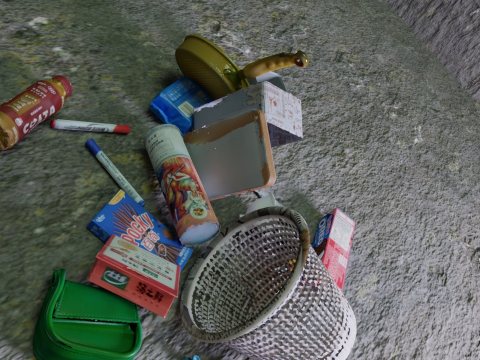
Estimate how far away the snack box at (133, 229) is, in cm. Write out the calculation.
Opposite edges: (104, 206), (181, 270)
Actual size parallel to the image plane ≈ 15.6 cm
Size in pixels = √((181 − 104)² + (270 − 206)²) = 100 px
Focal length ≈ 460 px
Distance from the camera = focal length × actual size ÷ size in pixels = 460 × 15.6 ÷ 100 = 71.8 cm
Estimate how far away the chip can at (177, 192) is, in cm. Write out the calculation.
Opposite edges: (155, 126), (204, 243)
Actual size parallel to the image plane ≈ 21.5 cm
Size in pixels = √((204 − 155)² + (243 − 126)²) = 127 px
Distance from the camera = focal length × actual size ÷ size in pixels = 460 × 21.5 ÷ 127 = 77.9 cm
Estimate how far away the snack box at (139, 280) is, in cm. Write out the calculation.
Opposite edges: (96, 255), (178, 294)
Actual size parallel to the image plane ≈ 12.1 cm
Size in pixels = √((178 − 96)² + (294 − 255)²) = 91 px
Distance from the camera = focal length × actual size ÷ size in pixels = 460 × 12.1 ÷ 91 = 61.2 cm
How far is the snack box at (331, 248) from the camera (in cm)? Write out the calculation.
Opposite edges: (349, 216), (336, 284)
Actual size parallel to the image plane ≈ 13.9 cm
Size in pixels = √((349 − 336)² + (284 − 216)²) = 69 px
Distance from the camera = focal length × actual size ÷ size in pixels = 460 × 13.9 ÷ 69 = 92.7 cm
